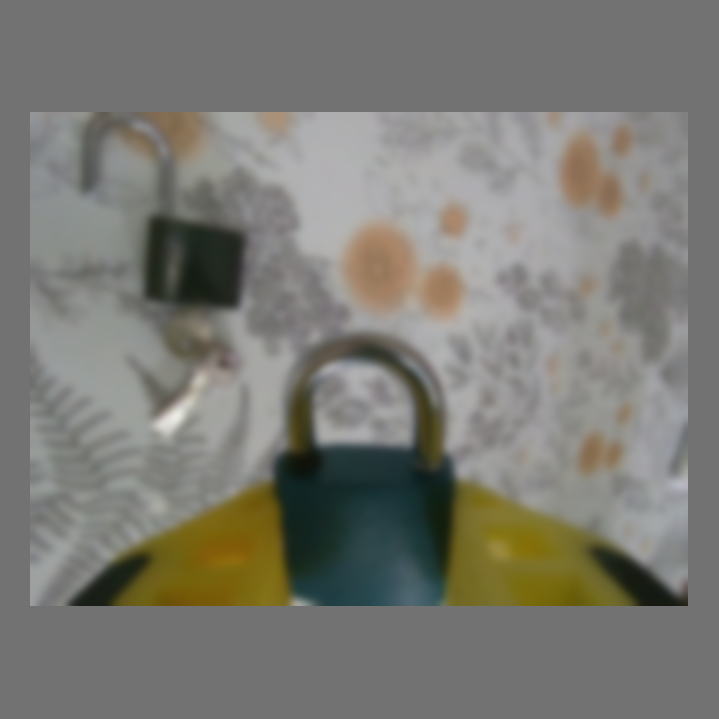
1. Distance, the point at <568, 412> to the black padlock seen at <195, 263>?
It comes to 28.1 centimeters.
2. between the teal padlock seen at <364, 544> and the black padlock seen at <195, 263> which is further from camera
It would be the black padlock.
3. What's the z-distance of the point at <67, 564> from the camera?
It's about 14.3 centimeters away.
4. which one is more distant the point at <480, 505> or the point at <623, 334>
It would be the point at <623, 334>.
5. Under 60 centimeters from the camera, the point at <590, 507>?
Yes.
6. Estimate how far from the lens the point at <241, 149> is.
I'd estimate 15.2 centimeters.
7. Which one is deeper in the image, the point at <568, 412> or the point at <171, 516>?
I think the point at <568, 412>.
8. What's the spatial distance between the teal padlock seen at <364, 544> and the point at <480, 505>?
I'd say 2.4 centimeters.
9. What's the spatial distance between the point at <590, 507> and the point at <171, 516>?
It's about 34.4 centimeters.
